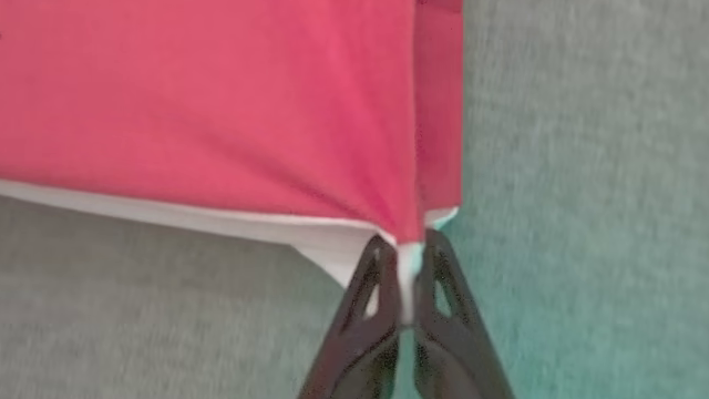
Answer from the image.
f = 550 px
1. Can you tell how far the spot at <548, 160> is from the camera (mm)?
143 millimetres.
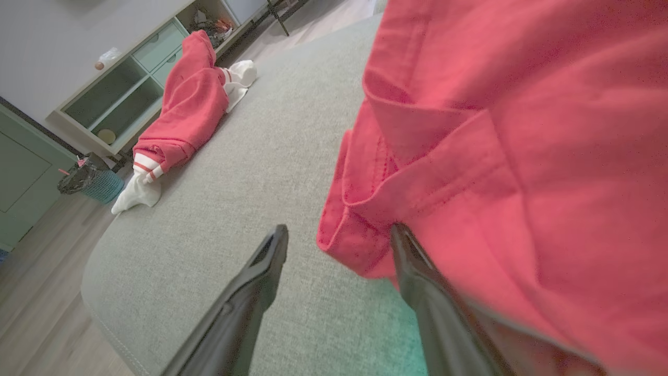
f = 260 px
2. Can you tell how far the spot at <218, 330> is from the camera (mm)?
62 millimetres.
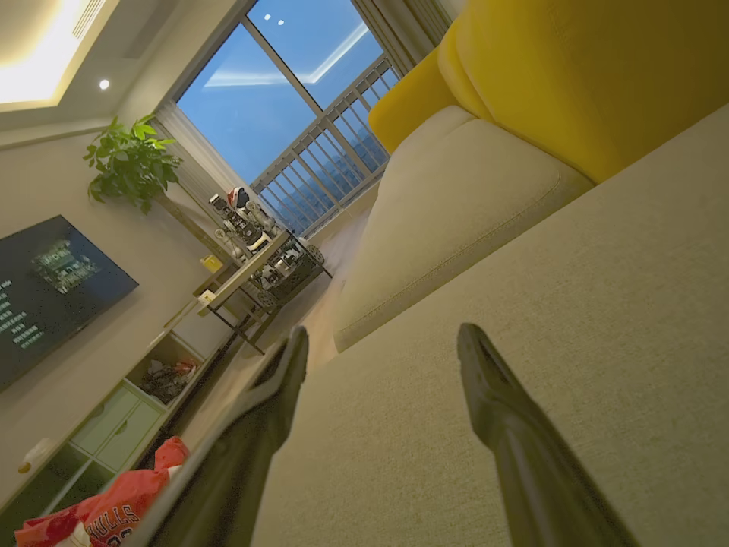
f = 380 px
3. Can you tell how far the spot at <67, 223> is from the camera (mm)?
2607 millimetres.
